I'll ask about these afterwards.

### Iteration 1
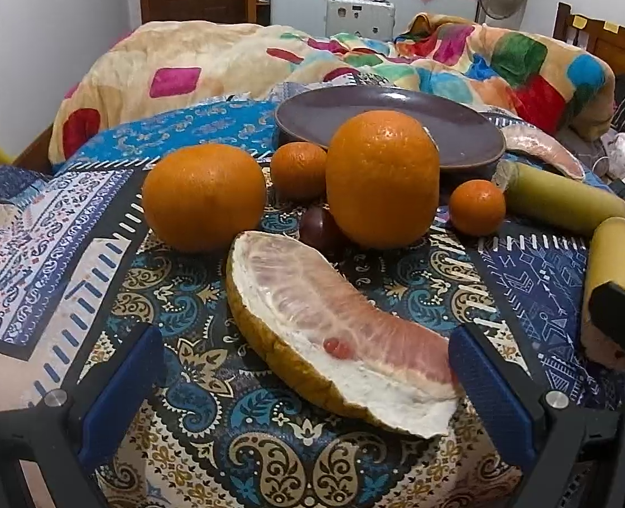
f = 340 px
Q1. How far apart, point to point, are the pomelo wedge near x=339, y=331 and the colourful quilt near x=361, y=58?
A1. 74.4 cm

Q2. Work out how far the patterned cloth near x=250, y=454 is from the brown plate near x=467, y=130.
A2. 29.6 cm

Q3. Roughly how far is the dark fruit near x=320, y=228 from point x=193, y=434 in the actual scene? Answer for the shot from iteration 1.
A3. 10.7 cm


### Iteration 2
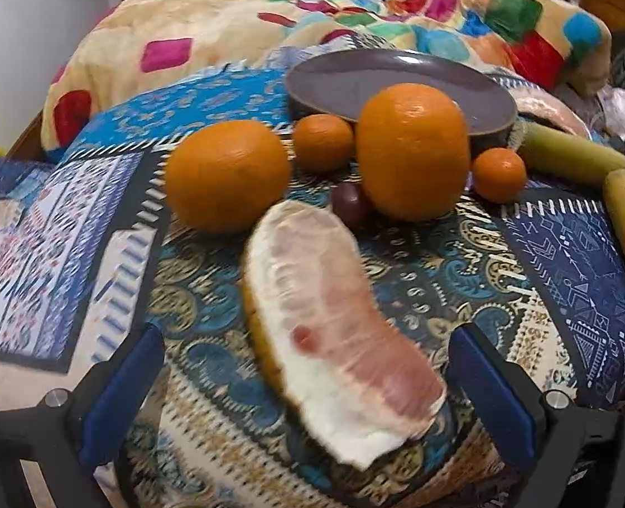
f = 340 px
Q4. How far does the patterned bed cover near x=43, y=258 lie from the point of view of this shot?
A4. 15.2 cm

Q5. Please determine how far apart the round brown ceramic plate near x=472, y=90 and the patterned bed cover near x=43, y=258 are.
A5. 35.7 cm

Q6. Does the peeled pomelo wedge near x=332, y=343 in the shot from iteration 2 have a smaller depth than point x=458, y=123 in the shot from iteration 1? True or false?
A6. true

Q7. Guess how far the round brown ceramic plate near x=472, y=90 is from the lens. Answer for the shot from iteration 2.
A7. 26.5 cm


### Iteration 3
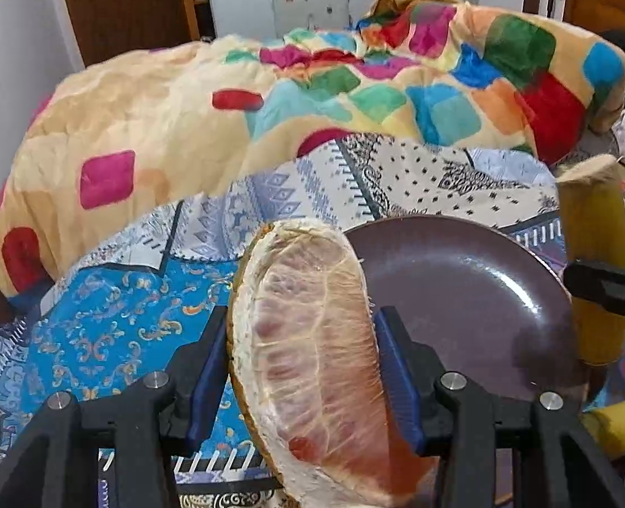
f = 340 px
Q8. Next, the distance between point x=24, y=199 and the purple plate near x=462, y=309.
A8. 60.6 cm


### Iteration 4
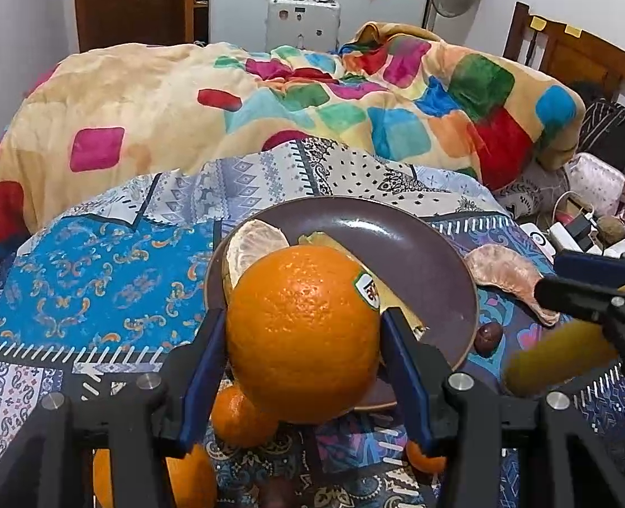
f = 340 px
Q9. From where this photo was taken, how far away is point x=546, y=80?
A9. 51.5 cm

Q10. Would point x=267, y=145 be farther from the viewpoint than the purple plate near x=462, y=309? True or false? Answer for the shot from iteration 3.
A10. true

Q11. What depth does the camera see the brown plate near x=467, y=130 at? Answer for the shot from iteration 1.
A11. 27.3 cm


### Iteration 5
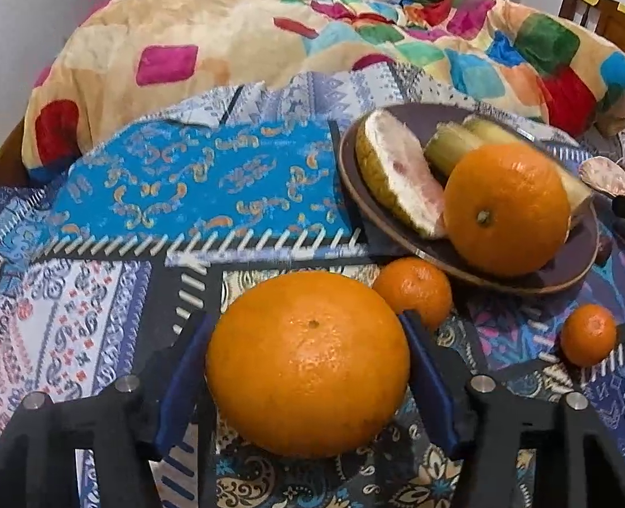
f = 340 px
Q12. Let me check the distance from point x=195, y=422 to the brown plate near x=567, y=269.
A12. 21.0 cm

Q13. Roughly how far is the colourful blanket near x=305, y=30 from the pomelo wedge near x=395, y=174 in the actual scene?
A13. 47.0 cm

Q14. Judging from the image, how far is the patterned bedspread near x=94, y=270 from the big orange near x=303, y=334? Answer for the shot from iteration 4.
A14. 23.1 cm

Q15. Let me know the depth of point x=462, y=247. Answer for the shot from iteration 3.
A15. 22.7 cm

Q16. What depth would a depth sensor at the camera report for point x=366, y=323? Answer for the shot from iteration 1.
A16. 11.5 cm

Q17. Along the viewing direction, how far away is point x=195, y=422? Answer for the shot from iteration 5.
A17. 12.4 cm

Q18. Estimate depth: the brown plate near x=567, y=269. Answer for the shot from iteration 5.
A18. 16.2 cm

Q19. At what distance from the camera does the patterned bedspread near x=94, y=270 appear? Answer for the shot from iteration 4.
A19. 24.3 cm

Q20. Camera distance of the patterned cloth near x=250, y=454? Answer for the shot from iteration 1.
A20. 9.4 cm

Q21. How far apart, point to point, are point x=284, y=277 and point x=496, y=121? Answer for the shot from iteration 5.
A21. 26.4 cm

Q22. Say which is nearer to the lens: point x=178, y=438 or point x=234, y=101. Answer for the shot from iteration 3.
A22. point x=178, y=438

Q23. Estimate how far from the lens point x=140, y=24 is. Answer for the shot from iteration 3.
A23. 176.7 cm

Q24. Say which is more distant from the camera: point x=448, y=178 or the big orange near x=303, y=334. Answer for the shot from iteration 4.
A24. point x=448, y=178

